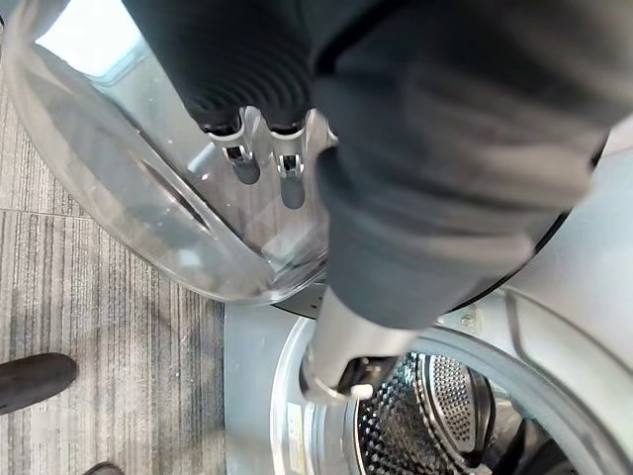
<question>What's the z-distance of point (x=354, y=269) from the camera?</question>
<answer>0.078 m.</answer>
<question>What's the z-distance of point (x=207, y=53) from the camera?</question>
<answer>0.068 m.</answer>
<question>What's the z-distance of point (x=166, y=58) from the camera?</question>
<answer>0.073 m.</answer>
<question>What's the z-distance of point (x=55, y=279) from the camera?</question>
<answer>0.450 m.</answer>
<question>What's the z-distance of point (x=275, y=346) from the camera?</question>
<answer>0.471 m.</answer>
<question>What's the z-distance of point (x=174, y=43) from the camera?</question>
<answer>0.067 m.</answer>
